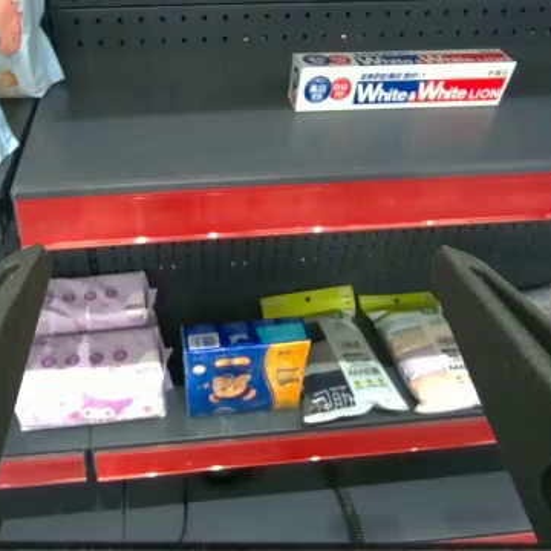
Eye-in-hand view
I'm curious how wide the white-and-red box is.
A grasp on the white-and-red box requires a jaw opening of about 5.4 cm.
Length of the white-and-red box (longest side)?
Measured along its longest side, the white-and-red box is about 22.3 cm.
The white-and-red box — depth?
The white-and-red box is at a depth of 48.7 cm.
